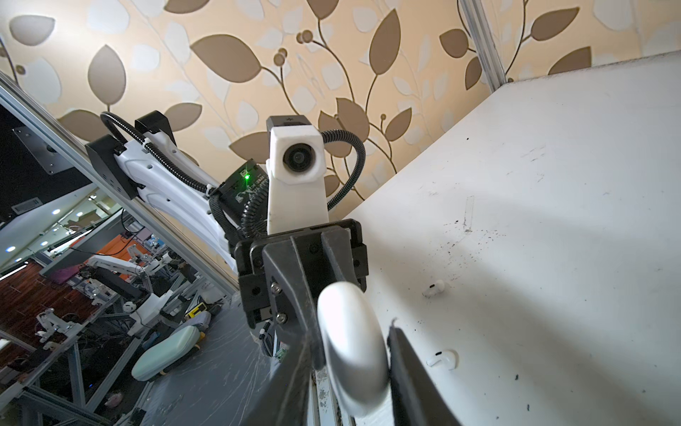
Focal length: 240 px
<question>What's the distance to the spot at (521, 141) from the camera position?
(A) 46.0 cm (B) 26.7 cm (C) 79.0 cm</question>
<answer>(A) 46.0 cm</answer>
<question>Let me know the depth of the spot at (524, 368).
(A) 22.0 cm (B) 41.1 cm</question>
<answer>(A) 22.0 cm</answer>
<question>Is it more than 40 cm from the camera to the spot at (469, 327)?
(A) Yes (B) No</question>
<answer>(B) No</answer>
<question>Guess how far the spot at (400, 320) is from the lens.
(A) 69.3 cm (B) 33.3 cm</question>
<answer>(B) 33.3 cm</answer>
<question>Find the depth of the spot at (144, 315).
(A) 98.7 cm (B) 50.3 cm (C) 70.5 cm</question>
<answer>(A) 98.7 cm</answer>
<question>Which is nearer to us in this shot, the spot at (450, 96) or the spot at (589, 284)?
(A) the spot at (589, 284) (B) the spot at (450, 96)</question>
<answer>(A) the spot at (589, 284)</answer>
